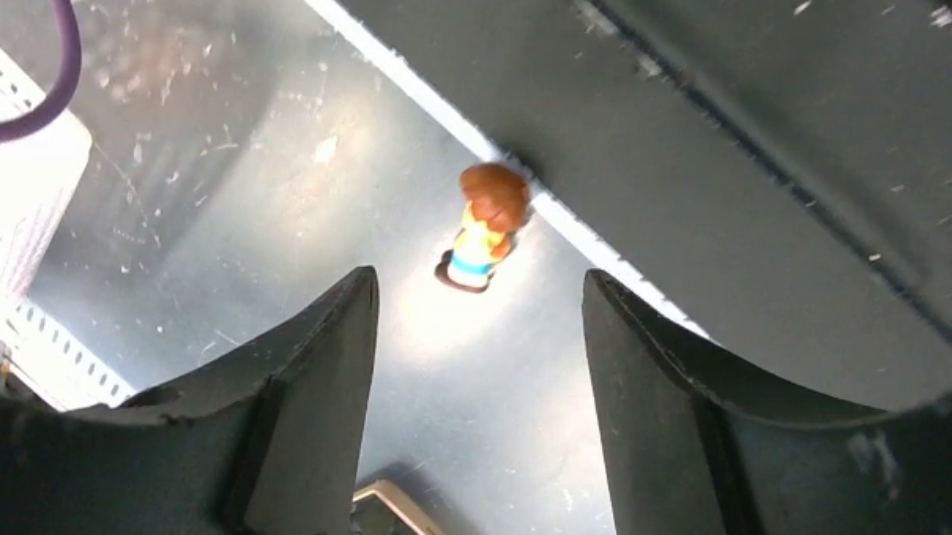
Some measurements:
<question>Determine how far the end effector tips are from the brown-headed figurine. (Unit: mm) Answer in JSON.</question>
<answer>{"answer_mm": 64}</answer>
